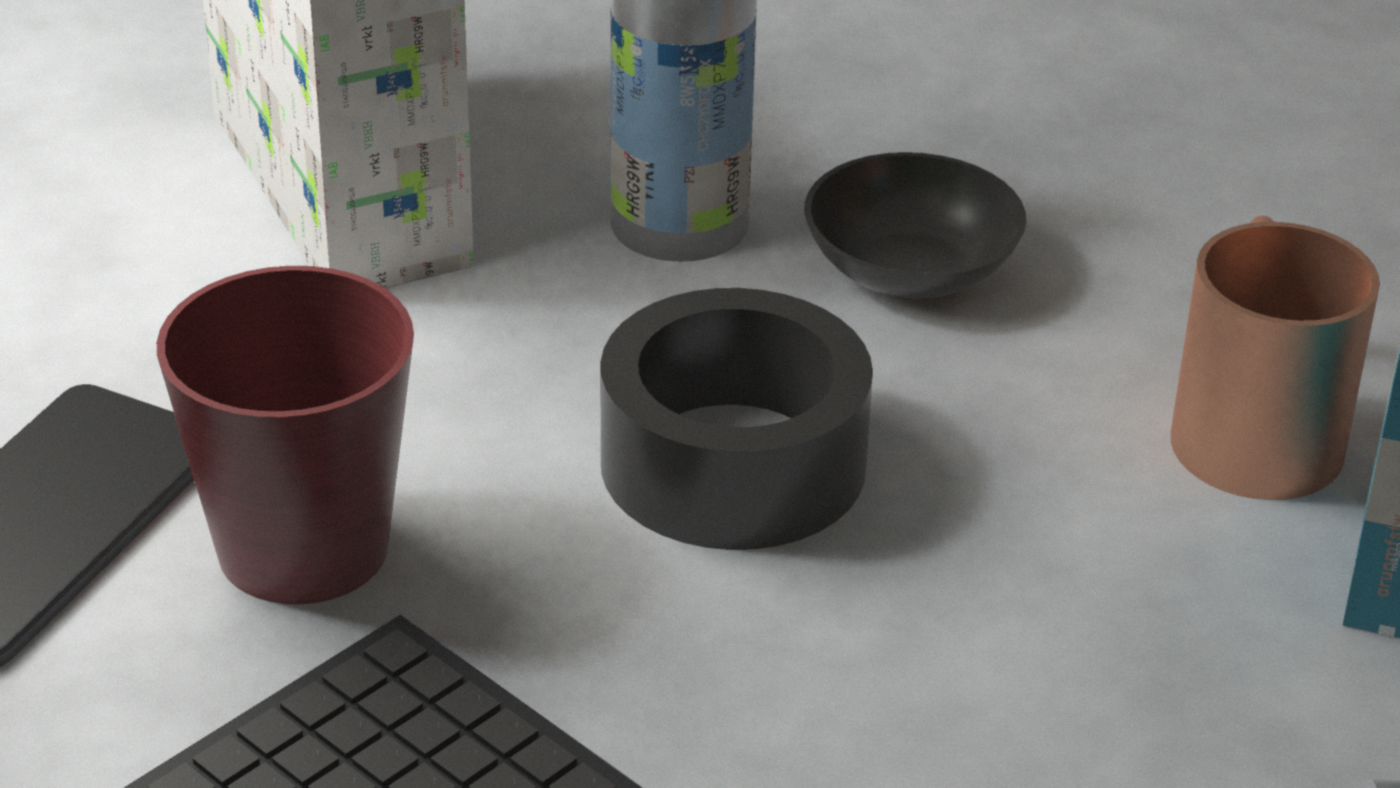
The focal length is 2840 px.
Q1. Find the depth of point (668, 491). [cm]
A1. 107 cm

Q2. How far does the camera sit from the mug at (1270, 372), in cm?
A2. 108 cm

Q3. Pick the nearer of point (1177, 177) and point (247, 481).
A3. point (247, 481)

